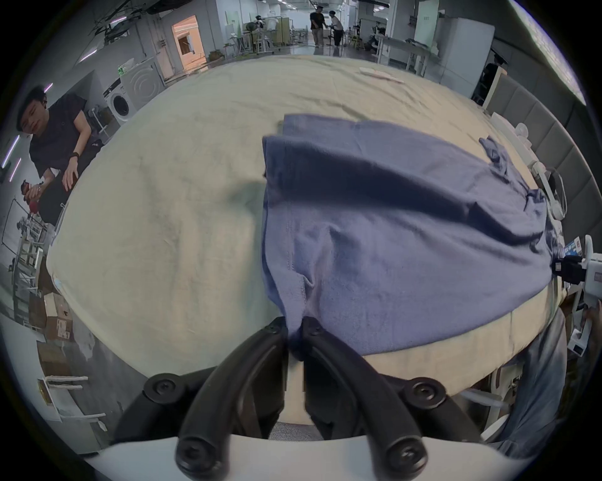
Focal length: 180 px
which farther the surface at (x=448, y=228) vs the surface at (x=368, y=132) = surface at (x=368, y=132)
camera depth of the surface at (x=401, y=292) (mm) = 121
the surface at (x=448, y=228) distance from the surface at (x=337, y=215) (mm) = 119
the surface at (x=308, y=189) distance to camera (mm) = 145
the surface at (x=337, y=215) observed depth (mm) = 145
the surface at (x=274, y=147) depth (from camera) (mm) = 131
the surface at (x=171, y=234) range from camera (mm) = 146
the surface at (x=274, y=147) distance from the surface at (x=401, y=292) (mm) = 154
